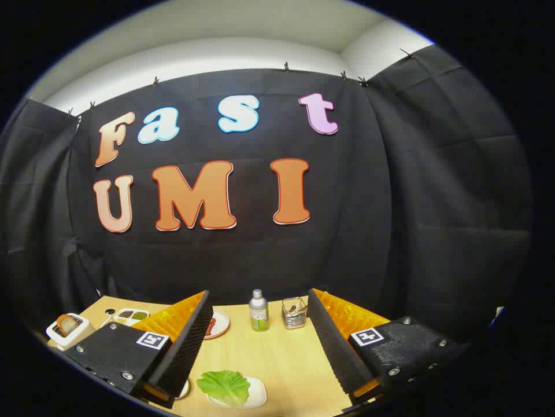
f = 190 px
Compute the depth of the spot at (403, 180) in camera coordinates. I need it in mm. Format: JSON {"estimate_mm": 721}
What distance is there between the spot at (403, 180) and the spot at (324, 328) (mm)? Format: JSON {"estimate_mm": 861}
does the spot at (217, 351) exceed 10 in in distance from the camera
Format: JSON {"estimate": true}
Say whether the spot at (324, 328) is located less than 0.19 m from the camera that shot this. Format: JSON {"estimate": true}
